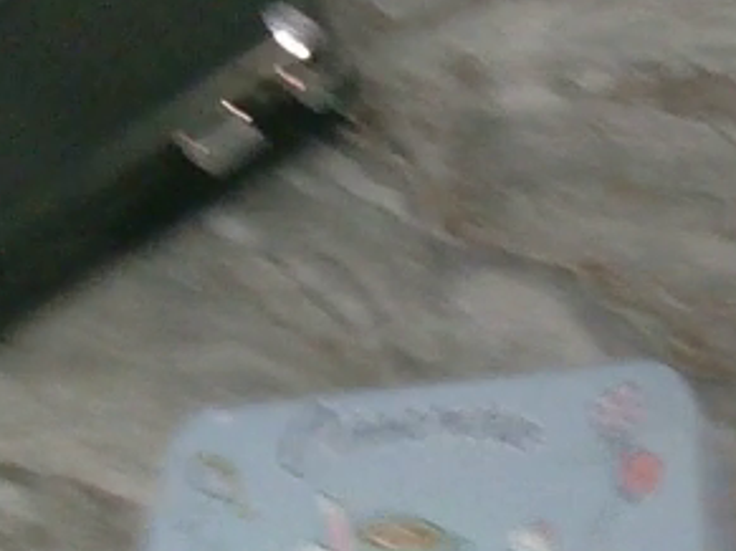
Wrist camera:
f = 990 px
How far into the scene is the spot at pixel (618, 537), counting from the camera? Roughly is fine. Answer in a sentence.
The spot at pixel (618, 537) lies at roughly 25 cm from the camera.
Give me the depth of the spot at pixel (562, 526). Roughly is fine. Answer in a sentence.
Measured from the camera, the spot at pixel (562, 526) is 25 cm away.
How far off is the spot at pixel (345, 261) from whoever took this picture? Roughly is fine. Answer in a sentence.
The estimated depth of the spot at pixel (345, 261) from the camera is 45 cm.
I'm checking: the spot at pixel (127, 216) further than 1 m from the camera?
no
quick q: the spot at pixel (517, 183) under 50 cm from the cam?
yes
